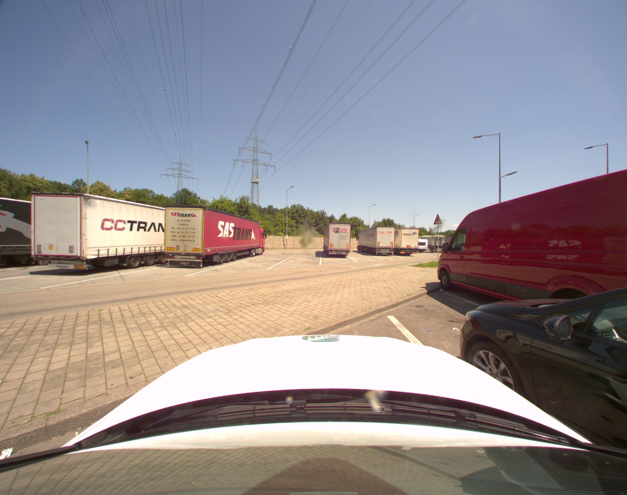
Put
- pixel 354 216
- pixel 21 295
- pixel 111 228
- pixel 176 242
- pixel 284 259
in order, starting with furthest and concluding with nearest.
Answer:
1. pixel 354 216
2. pixel 284 259
3. pixel 176 242
4. pixel 111 228
5. pixel 21 295

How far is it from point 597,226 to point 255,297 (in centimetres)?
662

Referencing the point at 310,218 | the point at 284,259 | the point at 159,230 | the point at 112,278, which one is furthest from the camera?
the point at 310,218

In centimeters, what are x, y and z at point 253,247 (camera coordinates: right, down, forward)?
(-716, 16, 2615)

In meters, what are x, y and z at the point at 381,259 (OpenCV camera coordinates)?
(7.21, 1.46, 26.57)

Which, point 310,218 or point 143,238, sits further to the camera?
point 310,218

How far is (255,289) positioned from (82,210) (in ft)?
35.1

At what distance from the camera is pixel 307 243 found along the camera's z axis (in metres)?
53.2

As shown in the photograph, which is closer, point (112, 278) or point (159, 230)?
point (112, 278)

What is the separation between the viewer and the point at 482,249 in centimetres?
599

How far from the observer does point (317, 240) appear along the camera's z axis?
182 feet

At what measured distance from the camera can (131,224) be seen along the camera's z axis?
14336mm

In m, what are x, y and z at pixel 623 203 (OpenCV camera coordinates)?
(4.03, -0.55, 3.10)

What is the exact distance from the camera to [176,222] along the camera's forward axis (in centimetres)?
1507

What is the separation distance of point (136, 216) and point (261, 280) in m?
10.3

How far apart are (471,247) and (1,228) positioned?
23216mm

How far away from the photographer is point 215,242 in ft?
54.9

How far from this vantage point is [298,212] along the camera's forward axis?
191ft

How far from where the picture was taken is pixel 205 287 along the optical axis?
8523 millimetres

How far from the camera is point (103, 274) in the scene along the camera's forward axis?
39.9 ft

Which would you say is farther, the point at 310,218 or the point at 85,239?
the point at 310,218

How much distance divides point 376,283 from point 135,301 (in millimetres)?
7454

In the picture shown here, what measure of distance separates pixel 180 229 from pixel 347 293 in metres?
12.7
